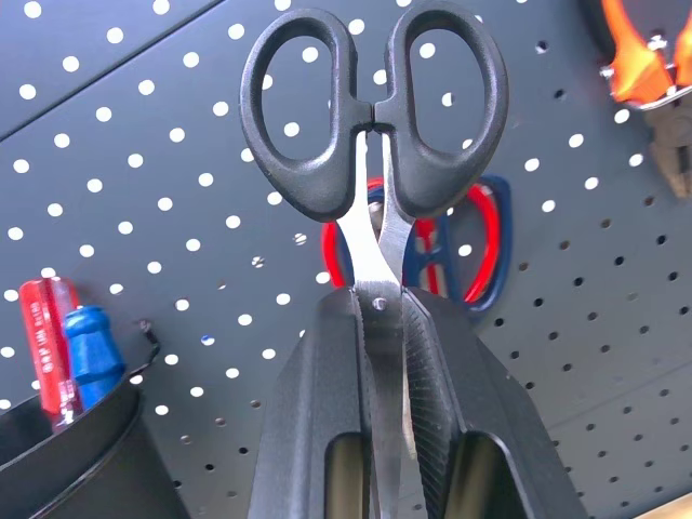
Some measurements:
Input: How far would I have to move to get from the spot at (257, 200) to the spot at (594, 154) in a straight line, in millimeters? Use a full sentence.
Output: In the real scene, the spot at (257, 200) and the spot at (594, 154) are separated by 168 millimeters, point to point.
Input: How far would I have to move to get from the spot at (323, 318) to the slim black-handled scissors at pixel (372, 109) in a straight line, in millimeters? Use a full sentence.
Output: In the real scene, the spot at (323, 318) and the slim black-handled scissors at pixel (372, 109) are separated by 49 millimeters, point to point.
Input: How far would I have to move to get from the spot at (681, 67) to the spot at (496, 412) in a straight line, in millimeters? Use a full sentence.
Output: In the real scene, the spot at (681, 67) and the spot at (496, 412) are separated by 191 millimeters, point to point.
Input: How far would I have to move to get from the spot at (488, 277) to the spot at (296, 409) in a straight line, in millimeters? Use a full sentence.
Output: In the real scene, the spot at (488, 277) and the spot at (296, 409) are separated by 174 millimeters, point to point.
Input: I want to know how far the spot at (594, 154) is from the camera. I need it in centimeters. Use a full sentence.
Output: From the lens, the spot at (594, 154) is about 20.9 centimeters away.
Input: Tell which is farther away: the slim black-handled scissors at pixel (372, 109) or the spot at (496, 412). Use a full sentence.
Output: In this photo, of the slim black-handled scissors at pixel (372, 109) and the spot at (496, 412), the more distant one is the slim black-handled scissors at pixel (372, 109).
